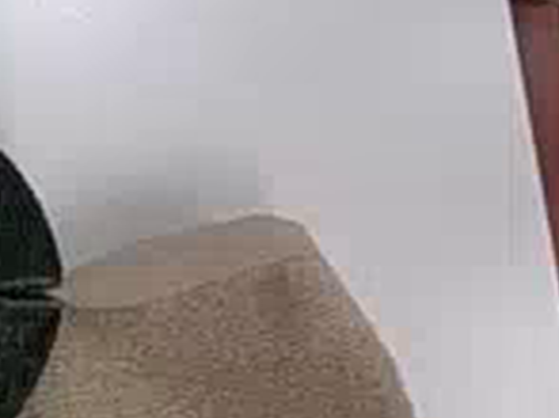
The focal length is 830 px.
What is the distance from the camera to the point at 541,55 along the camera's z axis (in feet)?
8.599

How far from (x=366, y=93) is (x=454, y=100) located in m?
0.073

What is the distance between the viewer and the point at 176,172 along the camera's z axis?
10.95 inches

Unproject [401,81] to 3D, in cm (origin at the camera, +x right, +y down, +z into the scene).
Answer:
(5.6, -5.7, 37.8)

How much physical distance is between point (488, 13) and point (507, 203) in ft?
0.342

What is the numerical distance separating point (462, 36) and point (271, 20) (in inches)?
5.57

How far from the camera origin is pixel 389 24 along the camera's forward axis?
1.237 ft

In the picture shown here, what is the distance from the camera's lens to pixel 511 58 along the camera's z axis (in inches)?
18.24

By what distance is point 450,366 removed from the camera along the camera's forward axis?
1.235 feet

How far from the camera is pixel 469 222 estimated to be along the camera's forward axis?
407mm

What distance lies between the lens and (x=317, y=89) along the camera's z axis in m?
0.334

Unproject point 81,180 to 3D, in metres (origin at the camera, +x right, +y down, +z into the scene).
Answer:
(-0.058, -0.008, 0.251)

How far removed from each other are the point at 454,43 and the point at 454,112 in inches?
1.42

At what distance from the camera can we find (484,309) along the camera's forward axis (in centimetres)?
40.7

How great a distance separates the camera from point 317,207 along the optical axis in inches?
12.76

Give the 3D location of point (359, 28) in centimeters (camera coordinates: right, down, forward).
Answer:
(3.5, -7.7, 36.1)
